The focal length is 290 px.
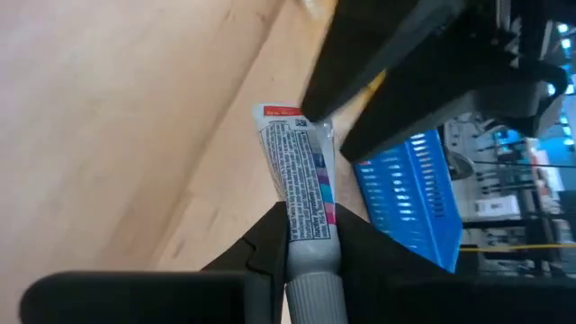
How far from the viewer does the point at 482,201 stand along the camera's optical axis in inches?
143.50

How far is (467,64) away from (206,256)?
5.71 inches

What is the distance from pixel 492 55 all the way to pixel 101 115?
0.160 metres

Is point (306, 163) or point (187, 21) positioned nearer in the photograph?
point (306, 163)

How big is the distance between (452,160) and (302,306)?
51.6 cm

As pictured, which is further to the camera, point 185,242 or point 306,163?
point 185,242

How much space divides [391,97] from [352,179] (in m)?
0.152

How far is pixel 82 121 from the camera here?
0.113 metres

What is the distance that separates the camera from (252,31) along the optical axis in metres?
0.199

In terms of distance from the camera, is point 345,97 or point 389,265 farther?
point 345,97

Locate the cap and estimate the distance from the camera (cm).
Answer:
(314, 290), 7.4 cm

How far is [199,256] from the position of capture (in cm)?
14.2

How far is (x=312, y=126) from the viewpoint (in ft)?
0.348

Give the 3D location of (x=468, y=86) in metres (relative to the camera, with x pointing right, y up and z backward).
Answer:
(0.072, 0.030, -0.115)

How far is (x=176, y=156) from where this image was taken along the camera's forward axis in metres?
0.142

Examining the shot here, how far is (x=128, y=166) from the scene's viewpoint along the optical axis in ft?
0.406

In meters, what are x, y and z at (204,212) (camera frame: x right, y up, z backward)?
(-0.041, -0.025, -0.148)

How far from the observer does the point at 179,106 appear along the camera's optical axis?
14.7 centimetres
